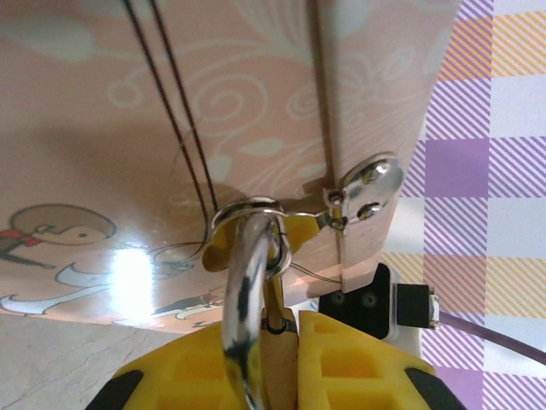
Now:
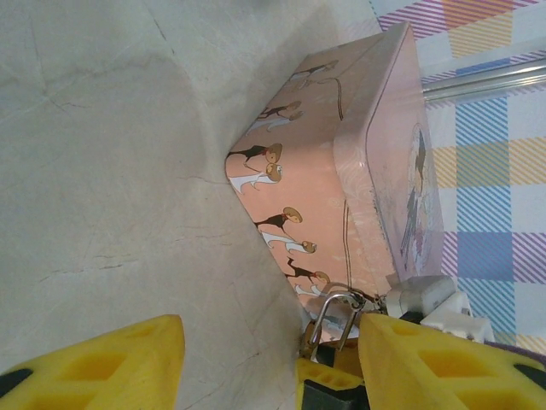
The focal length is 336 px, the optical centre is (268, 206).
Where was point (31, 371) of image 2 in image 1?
on the gripper
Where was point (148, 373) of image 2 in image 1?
on the gripper
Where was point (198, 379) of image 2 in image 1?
out of view
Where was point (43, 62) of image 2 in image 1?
out of view
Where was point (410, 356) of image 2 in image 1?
on the gripper
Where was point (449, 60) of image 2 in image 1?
out of view
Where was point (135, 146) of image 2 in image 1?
out of view
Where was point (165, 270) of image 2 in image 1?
out of view
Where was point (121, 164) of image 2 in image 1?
out of view
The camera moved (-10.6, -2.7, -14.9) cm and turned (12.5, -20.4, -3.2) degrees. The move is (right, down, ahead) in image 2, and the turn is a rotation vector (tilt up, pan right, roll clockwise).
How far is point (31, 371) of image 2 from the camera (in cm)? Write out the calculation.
Match in image 1: it moves with the camera, so can't triangulate
Estimated depth ≈ 6.3 cm
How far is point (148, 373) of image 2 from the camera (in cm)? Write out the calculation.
Match in image 1: it moves with the camera, so can't triangulate
Estimated depth ≈ 6.8 cm
